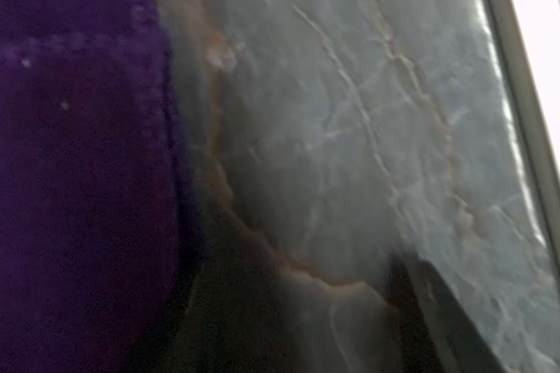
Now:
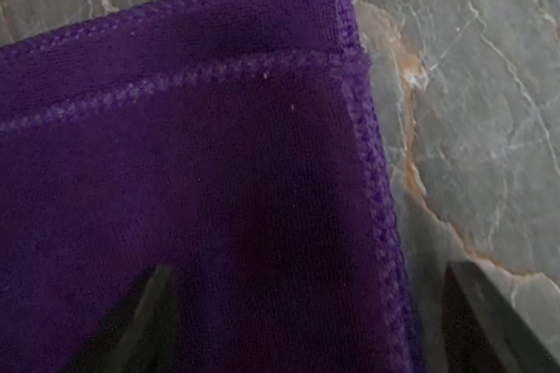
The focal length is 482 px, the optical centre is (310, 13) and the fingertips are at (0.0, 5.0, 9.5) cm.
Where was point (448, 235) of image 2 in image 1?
[262, 245]
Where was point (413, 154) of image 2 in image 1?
[218, 152]
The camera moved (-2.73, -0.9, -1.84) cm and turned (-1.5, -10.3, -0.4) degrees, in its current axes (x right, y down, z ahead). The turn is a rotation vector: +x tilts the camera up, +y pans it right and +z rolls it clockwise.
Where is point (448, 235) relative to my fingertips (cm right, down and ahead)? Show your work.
Same point in image 1: (262, 245)
Lens distortion: small
Without the rotation = (262, 245) rotated by (1.5, 10.3, 0.4) degrees = (347, 229)
Shift in x = 347 - 448 = -101 px
Pixels from centre = 347 - 310 = 37 px
Depth = (focal length × move right - pixels from centre × move ahead) / shift = (482 × (-2.73) - 37 × (-1.84)) / (-101) = (-1315.86 - (-68.08)) / (-101) = -1247.78 / (-101) = 12.4 cm
Right of the camera ≈ 3.6 cm
Down from the camera ≈ 5.4 cm
From the fingertips = (right, down, depth) - fingertips = (3.6, 5.4, 12.4) - (0.0, 5.0, 9.5) = (3.6, 0.4, 2.9) cm
Would the fingertips close on that exact spot? no
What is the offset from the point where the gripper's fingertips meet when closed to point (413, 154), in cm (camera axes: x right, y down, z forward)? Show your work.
Same point in image 1: (218, 152)
Lens distortion: small
Without the rotation = (218, 152) rotated by (1.5, 10.3, 0.4) degrees = (305, 136)
Shift in x = 305 - 413 = -108 px
Pixels from centre = 305 - 310 = -5 px
Depth = (focal length × move right - pixels from centre × move ahead) / shift = (482 × (-2.73) - (-5) × (-1.84)) / (-108) = (-1315.86 - 9.2) / (-108) = -1325.06 / (-108) = 12.3 cm
Right of the camera ≈ 2.6 cm
Down from the camera ≈ 3.4 cm
From the fingertips = (right, down, depth) - fingertips = (2.6, 3.4, 12.3) - (0.0, 5.0, 9.5) = (2.6, -1.6, 2.8) cm
Would the fingertips close on that exact spot? no
